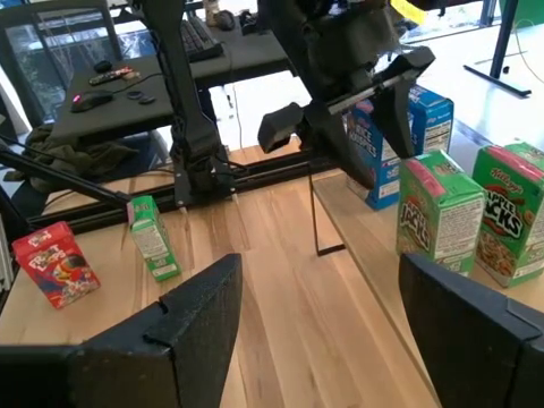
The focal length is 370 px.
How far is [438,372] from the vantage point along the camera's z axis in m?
0.082

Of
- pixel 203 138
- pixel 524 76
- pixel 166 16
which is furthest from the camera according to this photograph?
pixel 524 76

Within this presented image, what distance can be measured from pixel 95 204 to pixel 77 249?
244 millimetres

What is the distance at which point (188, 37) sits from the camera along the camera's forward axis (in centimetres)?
118.5

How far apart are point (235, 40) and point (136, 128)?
0.475 metres

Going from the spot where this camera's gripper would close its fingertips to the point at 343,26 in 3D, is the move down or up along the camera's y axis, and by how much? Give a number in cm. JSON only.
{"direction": "up", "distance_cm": 15.5}

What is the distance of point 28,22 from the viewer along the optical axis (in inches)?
60.25

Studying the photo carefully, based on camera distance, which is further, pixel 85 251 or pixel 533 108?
pixel 533 108

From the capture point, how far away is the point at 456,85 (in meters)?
3.067

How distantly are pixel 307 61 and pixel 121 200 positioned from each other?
21.26 inches

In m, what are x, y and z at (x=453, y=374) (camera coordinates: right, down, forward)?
(0.038, 0.036, 0.075)

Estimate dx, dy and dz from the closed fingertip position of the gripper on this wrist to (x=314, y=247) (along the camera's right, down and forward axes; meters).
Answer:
(0.058, 0.057, 0.523)

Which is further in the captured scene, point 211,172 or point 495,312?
point 211,172

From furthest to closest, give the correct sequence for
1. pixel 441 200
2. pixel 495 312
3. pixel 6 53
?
1. pixel 6 53
2. pixel 441 200
3. pixel 495 312

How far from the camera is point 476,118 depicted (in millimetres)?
2595

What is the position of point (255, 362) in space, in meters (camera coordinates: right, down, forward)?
(-0.021, 0.208, 0.483)

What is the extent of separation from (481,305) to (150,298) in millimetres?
594

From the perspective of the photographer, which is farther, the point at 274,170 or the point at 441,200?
the point at 274,170

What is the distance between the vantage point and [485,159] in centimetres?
32.1

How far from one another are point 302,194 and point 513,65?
3.496 meters

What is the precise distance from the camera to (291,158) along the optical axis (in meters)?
0.849

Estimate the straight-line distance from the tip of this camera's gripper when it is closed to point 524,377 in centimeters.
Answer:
5.9

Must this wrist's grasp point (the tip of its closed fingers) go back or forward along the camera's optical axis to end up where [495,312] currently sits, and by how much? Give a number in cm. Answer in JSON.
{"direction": "back", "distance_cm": 4.3}

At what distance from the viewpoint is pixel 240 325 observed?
531 millimetres

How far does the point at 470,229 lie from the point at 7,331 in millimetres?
671

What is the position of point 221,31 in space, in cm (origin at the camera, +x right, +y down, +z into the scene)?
(-18.5, -63.9, 136.0)

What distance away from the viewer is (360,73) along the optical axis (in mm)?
319
